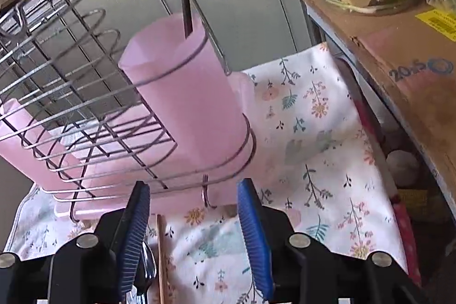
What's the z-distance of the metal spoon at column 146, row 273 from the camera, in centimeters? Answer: Roughly 23.0 cm from the viewpoint.
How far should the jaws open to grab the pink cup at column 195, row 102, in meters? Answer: Maybe 0.055 m.
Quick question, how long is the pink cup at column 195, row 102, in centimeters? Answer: 11.5 cm, roughly.
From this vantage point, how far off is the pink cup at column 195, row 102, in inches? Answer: That's 7.2 in.
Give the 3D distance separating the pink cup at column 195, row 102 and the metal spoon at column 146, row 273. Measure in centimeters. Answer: Somewhere around 16.6 cm.
